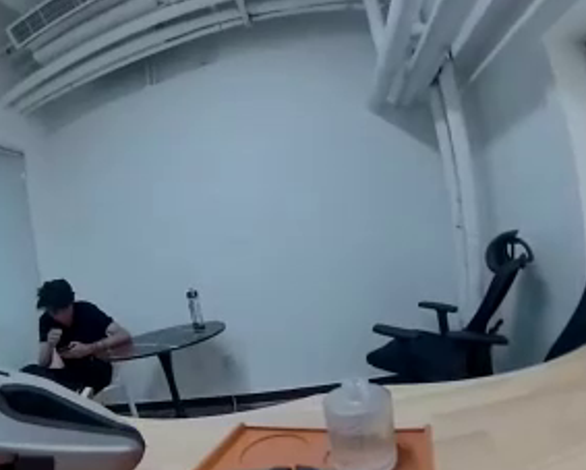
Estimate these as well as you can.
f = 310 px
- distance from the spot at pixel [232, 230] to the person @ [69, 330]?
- 1.2 metres
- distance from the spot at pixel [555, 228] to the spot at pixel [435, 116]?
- 1.0 metres
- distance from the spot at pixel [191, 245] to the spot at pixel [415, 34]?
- 1.9 metres
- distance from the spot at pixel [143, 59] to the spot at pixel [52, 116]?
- 1.0 metres
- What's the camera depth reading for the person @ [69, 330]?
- 1.6 metres
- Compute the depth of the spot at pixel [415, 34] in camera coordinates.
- 1.7 metres
